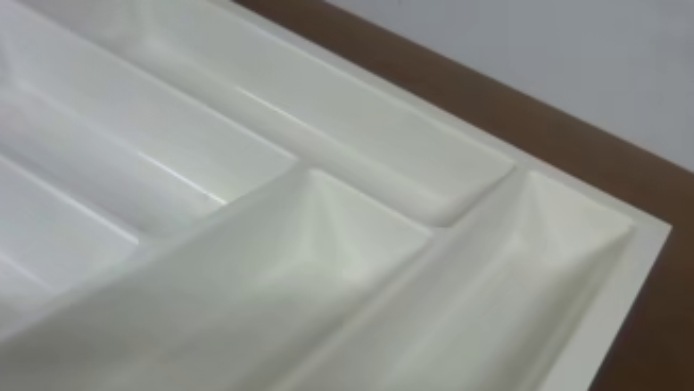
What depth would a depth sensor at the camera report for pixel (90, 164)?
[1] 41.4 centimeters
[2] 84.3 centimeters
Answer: 1
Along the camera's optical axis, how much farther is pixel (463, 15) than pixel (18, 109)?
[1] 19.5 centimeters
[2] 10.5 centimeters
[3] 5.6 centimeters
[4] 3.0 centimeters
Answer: 1
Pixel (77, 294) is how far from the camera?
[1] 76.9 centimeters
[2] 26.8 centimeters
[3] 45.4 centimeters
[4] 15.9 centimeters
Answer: 2
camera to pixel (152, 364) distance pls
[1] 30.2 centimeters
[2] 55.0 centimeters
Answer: 1
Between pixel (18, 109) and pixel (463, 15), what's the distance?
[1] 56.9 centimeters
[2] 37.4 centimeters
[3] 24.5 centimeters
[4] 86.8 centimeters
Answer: 2
